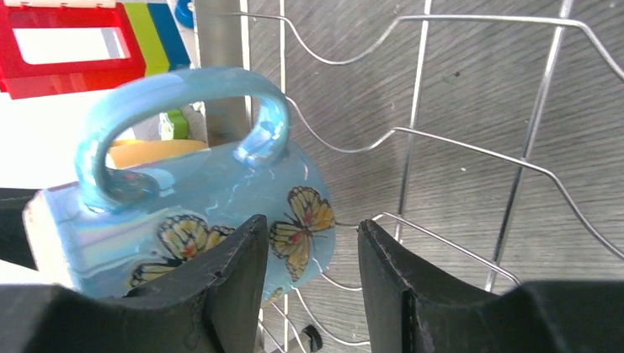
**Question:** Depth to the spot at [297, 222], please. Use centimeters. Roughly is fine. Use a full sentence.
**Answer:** From where the picture was taken, the spot at [297, 222] is about 15 centimeters away.

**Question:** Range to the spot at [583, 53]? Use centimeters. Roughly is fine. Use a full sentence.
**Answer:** The distance between the lens and the spot at [583, 53] is 13 centimeters.

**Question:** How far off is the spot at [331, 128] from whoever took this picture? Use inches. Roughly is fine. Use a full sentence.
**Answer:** Relative to the camera, the spot at [331, 128] sits at a depth of 10 inches.

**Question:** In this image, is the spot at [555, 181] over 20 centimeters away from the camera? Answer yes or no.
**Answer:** No.

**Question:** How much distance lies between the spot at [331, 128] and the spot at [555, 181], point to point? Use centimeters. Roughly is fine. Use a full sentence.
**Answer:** A string stretched from the spot at [331, 128] to the spot at [555, 181] would measure 14 centimeters.

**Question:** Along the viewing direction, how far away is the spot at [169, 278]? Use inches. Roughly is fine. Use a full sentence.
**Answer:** The camera is separated from the spot at [169, 278] by 3 inches.

